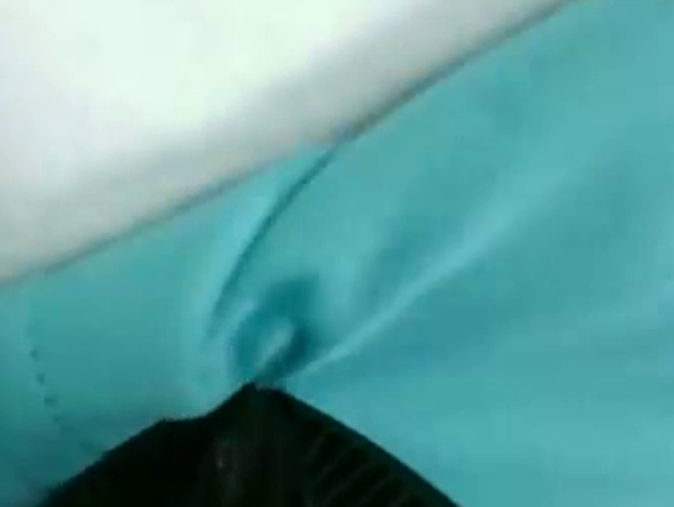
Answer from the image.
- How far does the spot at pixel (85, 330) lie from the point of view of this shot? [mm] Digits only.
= 119
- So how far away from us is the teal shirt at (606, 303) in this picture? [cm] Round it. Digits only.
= 13
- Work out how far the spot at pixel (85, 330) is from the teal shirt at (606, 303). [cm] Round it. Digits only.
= 7
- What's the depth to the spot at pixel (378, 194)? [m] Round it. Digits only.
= 0.12
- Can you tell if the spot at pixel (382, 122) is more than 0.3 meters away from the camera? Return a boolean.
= false
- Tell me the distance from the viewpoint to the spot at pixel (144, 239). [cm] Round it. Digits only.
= 12
